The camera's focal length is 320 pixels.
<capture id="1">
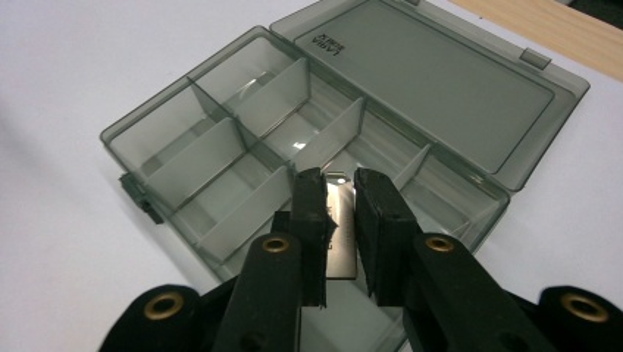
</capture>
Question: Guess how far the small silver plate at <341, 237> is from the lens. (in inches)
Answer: 3.3 inches.

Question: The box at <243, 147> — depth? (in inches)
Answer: 8.5 inches.

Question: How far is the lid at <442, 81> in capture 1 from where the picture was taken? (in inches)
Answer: 9.5 inches.

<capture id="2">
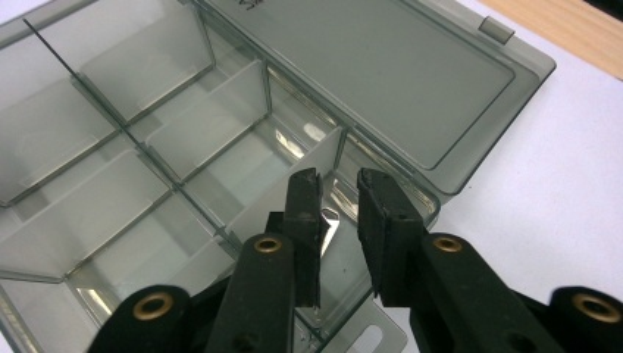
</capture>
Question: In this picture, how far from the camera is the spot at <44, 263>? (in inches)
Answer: 4.9 inches.

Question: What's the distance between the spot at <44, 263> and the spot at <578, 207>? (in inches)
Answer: 9.7 inches.

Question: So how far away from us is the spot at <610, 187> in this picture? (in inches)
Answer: 6.6 inches.

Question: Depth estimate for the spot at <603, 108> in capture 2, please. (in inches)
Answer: 7.4 inches.

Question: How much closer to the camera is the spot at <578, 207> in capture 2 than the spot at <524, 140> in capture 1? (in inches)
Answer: 2.0 inches.

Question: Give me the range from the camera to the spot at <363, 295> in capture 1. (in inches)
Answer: 7.1 inches.

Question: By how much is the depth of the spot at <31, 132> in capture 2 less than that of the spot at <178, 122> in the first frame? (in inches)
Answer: 3.5 inches.

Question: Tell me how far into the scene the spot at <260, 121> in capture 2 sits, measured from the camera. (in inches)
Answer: 6.9 inches.

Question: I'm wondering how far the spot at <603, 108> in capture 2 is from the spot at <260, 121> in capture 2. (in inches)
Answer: 7.9 inches.

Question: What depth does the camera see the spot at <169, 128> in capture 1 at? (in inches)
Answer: 8.7 inches.

